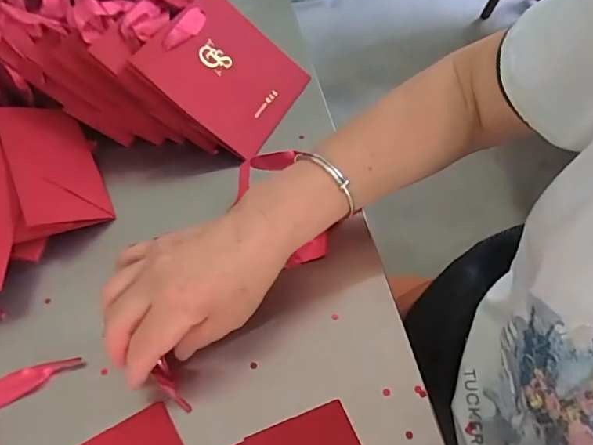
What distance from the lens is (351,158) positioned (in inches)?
13.58

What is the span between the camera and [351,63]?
5.598ft

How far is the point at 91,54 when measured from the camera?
427 millimetres

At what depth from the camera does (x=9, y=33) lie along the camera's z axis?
44.1 cm

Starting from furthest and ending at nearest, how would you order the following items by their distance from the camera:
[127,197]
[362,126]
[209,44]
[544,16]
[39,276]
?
[127,197] > [209,44] > [39,276] > [362,126] > [544,16]

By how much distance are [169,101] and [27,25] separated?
0.144 meters

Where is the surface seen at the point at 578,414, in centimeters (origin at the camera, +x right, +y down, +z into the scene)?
(15.3, 10.4, 25.9)

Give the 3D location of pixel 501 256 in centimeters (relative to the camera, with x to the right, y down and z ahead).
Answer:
(17.9, 3.0, 41.7)

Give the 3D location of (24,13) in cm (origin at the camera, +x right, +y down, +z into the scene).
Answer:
(-23.9, -18.4, 42.7)

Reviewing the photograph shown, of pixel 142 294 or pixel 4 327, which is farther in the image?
pixel 4 327

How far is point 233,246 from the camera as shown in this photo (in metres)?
0.315

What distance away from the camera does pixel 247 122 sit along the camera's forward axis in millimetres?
476

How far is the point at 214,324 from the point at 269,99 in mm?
268

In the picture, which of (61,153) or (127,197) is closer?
(61,153)

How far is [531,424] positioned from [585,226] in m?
0.137

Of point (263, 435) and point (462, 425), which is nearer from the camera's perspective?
point (263, 435)

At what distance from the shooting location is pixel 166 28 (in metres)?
0.451

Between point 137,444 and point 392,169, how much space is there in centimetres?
25.2

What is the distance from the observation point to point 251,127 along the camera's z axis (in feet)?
1.560

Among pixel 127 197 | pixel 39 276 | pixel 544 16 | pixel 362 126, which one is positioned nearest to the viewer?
pixel 544 16

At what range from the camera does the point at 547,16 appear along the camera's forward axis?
29.1 cm

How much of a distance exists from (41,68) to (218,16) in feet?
0.580

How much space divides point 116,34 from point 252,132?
151mm
